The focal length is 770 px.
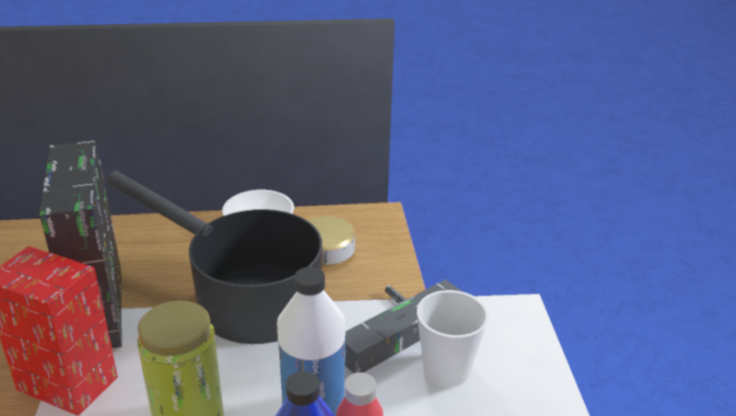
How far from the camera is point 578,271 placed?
7.189 ft

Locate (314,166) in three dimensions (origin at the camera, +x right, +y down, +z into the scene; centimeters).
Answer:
(-10.0, -7.8, 143.4)

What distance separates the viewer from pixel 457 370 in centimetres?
89.3

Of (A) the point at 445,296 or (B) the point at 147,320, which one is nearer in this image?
(B) the point at 147,320

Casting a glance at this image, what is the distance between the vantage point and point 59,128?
1.335 metres

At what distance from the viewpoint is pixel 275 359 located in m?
0.946

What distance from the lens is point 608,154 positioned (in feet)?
9.129

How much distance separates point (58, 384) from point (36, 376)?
3.3 centimetres

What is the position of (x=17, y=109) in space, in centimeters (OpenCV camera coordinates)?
(-59.5, -16.8, 130.7)

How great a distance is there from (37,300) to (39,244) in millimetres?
396

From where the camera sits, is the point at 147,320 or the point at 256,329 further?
the point at 256,329

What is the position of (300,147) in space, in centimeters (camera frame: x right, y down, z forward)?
(-12.3, -11.1, 141.0)

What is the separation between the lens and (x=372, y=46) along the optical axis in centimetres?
132.0

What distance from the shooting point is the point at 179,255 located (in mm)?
1126

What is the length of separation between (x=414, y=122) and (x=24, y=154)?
1.806m

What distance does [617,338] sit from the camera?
196.1 centimetres

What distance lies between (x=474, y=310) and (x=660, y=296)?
1.373 metres

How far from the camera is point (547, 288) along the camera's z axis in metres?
2.125

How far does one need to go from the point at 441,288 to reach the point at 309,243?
7.38 inches

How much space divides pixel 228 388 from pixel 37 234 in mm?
459
